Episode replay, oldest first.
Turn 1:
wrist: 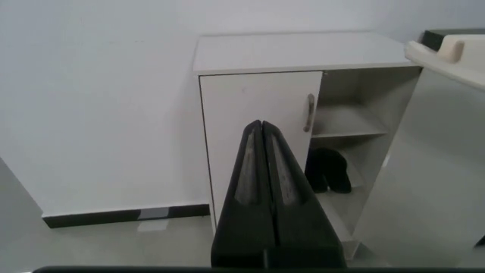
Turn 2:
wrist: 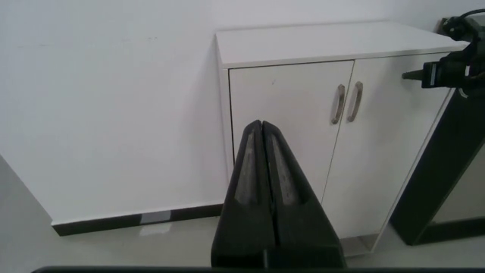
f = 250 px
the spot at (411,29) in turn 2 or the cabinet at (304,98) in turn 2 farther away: spot at (411,29) in turn 2
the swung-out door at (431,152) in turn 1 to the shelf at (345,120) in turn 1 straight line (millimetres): 195
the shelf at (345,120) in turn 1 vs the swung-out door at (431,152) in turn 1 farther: shelf
